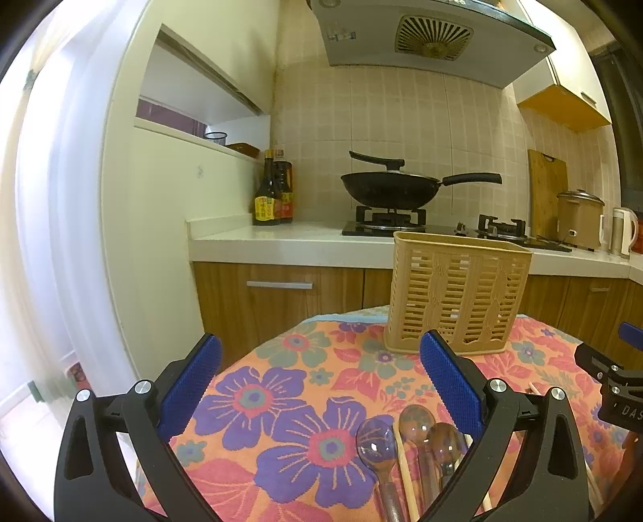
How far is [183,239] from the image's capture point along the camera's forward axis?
49.8cm

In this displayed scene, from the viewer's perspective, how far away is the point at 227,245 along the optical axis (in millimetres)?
505

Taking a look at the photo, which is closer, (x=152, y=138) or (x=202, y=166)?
(x=152, y=138)

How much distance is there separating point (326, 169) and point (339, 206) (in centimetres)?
17.0

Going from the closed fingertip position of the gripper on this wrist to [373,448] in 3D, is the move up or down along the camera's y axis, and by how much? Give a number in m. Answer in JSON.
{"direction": "down", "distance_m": 0.115}

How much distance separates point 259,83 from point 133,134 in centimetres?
71.9

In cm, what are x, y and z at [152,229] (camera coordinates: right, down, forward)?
(-32.7, -7.1, 39.4)

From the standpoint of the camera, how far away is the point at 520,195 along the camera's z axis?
885mm

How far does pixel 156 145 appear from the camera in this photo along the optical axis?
367mm

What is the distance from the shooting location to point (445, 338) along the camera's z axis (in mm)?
276

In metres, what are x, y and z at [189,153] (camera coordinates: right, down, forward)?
(-0.312, -0.265, 0.479)

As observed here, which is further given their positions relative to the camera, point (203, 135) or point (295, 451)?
point (203, 135)

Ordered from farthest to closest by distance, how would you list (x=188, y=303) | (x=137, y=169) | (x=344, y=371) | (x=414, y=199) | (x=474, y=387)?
(x=414, y=199)
(x=188, y=303)
(x=137, y=169)
(x=344, y=371)
(x=474, y=387)

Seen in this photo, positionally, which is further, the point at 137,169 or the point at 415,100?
the point at 415,100

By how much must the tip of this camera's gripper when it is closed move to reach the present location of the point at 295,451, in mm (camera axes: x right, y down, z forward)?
(-21, 115, 27)

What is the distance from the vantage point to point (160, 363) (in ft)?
1.337

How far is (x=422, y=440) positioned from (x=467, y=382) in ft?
0.490

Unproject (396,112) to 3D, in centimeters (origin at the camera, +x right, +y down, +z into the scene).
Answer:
(33.0, -67.8, 90.3)

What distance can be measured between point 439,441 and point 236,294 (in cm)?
49.9

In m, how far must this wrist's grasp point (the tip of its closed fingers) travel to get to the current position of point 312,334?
0.217

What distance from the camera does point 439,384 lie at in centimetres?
8.5

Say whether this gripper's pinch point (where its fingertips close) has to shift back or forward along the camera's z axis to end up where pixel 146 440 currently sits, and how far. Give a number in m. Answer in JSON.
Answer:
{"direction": "back", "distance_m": 0.091}

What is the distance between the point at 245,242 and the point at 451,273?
395 mm

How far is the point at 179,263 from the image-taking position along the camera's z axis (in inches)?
19.28

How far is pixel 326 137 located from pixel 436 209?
57.4cm

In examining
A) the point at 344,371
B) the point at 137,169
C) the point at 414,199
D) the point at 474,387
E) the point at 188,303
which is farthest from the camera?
the point at 414,199

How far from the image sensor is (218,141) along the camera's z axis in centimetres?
80.7
